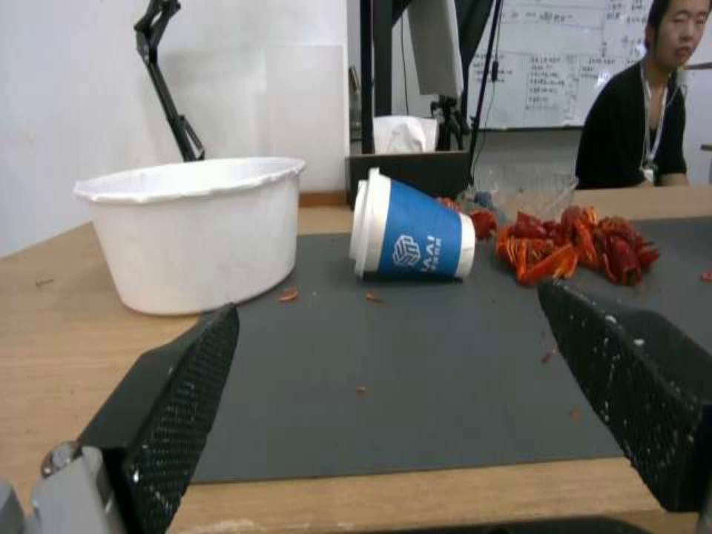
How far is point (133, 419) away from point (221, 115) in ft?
2.490

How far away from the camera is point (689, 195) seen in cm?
73.2

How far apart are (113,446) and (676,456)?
10.9 centimetres

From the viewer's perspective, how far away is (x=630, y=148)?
1.641 m

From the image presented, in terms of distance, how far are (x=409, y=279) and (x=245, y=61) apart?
0.540 metres

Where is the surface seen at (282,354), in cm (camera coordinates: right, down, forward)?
(-5.7, 4.9, 28.1)

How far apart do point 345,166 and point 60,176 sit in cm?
60.9

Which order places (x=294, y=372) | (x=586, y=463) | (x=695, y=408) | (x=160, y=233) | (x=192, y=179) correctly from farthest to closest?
(x=192, y=179) → (x=160, y=233) → (x=294, y=372) → (x=586, y=463) → (x=695, y=408)

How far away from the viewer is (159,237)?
12.05 inches

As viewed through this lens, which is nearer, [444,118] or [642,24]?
[444,118]

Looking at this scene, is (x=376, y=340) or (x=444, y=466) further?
(x=376, y=340)

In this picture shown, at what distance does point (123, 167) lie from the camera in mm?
762

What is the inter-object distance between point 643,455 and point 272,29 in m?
0.780

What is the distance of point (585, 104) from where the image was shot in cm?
249.8

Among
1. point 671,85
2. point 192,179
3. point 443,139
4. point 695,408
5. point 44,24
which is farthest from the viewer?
point 443,139

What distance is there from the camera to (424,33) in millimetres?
1400

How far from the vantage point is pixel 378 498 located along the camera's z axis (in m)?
0.173

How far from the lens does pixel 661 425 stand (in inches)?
2.86

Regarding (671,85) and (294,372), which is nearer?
(294,372)

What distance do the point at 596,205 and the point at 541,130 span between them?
212.3 cm

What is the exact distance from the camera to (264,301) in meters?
0.363

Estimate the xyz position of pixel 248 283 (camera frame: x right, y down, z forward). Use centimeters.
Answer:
(-10.5, 1.0, 35.6)

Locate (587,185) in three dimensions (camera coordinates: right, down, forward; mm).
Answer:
(1152, -319, 1778)
